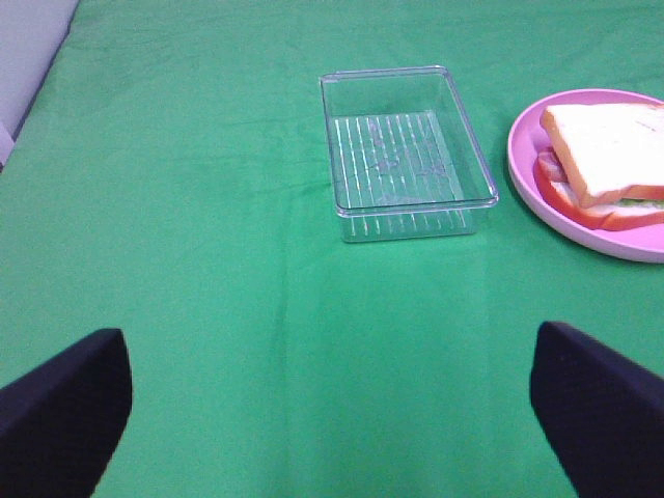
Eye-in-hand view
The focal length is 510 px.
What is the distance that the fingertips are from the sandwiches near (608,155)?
Around 42.6 centimetres to the sandwiches near (608,155).
